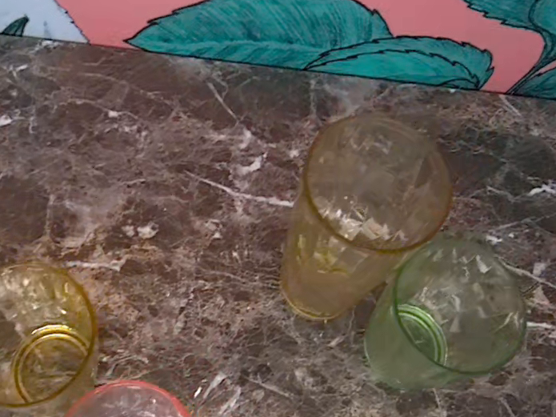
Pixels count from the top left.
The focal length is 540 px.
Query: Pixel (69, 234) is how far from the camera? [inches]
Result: 16.5 inches
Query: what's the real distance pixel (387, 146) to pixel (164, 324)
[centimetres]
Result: 19.7 centimetres
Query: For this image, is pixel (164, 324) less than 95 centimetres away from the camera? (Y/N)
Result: Y
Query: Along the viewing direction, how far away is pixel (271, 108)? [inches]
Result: 20.1 inches
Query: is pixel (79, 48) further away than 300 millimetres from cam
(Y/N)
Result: Y
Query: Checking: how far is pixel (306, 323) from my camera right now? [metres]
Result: 0.420 metres
